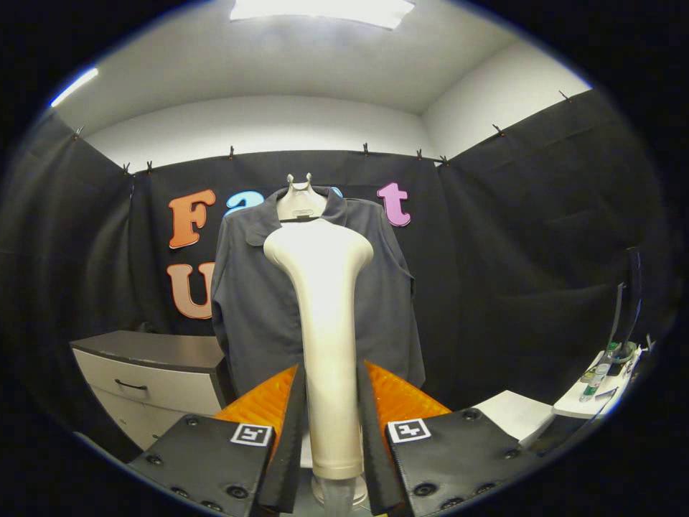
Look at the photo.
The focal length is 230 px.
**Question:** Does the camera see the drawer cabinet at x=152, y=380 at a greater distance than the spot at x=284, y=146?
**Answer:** no

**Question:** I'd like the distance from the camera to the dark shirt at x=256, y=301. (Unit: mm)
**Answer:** About 434 mm.

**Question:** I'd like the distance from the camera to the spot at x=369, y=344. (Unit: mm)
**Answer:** Roughly 450 mm from the viewpoint.

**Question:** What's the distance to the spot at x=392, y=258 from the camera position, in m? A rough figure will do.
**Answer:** Maybe 0.49 m.

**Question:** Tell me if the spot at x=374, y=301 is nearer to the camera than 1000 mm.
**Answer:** yes

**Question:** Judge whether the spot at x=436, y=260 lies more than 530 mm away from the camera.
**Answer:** yes

